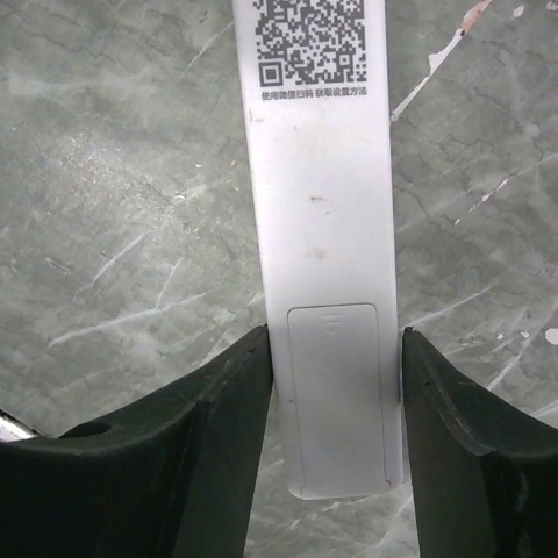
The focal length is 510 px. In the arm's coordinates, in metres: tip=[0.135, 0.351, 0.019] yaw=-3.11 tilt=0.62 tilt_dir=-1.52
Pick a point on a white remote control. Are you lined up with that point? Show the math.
White remote control: pixel (310, 41)
Where the gripper would land if it went straight down: (336, 339)
Gap right in the image ≈ -0.005 m
Gap up in the image ≈ 0.079 m
Image right, in the arm's axes = (cos(yaw), sin(yaw)) = (cos(-3.11), sin(-3.11)) = (-1.000, -0.032)
Image up, in the arm's axes = (-sin(yaw), cos(yaw)) = (0.032, -1.000)
Move = gap right × image right + gap up × image up = -0.005 × (-1.000, -0.032) + 0.079 × (0.032, -1.000) = (0.008, -0.079) m
Goal = tip + move = (0.135, 0.351) + (0.008, -0.079) = (0.143, 0.272) m
Distance to move = √(0.008² + (-0.079)²) = 0.079 m
Lined up (within 0.02 m)? 0.079 ≥ 0.02, so no
